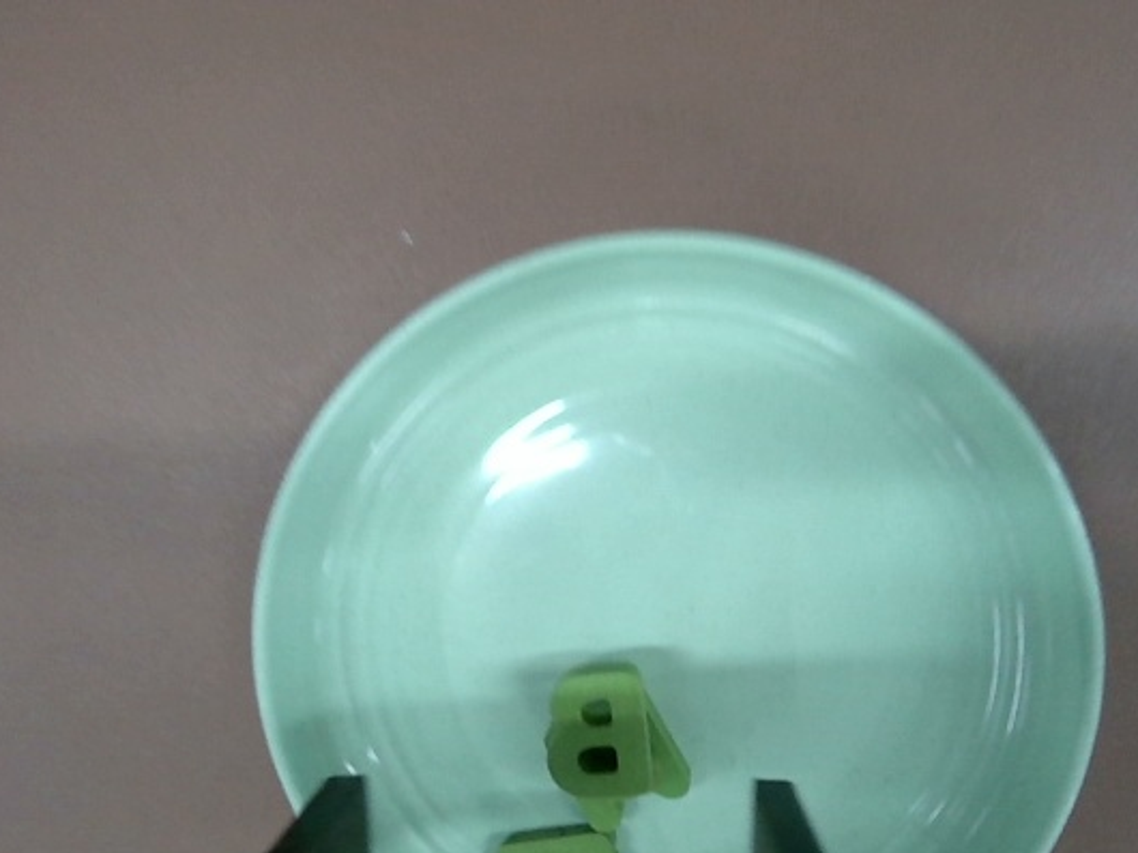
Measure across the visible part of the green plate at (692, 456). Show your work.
True span ~ 19.7 cm
Opposite edges: (278, 763), (1063, 484)
Span in the image = sqrt((1063 - 278)**2 + (763 - 484)**2) = 833 px
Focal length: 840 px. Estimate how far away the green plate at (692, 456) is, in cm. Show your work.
Depth = focal length * true span / span in the image = 840 * 19.7 / 833 = 19.9 cm
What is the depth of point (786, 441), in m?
0.206
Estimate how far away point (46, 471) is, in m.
0.233
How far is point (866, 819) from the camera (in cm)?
21.5
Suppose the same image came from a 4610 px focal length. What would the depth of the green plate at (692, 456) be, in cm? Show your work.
Depth = focal length * true span / span in the image = 4610 * 19.7 / 833 = 109.0 cm
